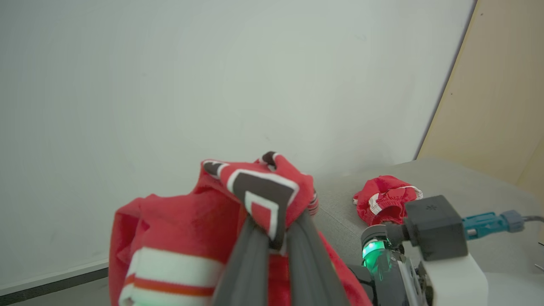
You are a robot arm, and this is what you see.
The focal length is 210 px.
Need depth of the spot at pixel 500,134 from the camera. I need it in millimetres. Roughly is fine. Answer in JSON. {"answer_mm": 1081}
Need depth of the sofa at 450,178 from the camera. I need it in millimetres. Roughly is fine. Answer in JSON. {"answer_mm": 762}
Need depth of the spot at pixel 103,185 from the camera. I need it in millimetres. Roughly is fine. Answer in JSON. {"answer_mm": 539}
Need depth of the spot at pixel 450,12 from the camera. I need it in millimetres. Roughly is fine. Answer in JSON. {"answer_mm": 1120}
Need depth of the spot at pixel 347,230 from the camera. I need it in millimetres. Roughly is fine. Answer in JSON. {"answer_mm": 523}
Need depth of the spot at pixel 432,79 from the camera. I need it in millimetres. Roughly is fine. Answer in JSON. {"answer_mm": 1296}
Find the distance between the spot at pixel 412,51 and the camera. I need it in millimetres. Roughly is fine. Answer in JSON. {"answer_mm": 1064}
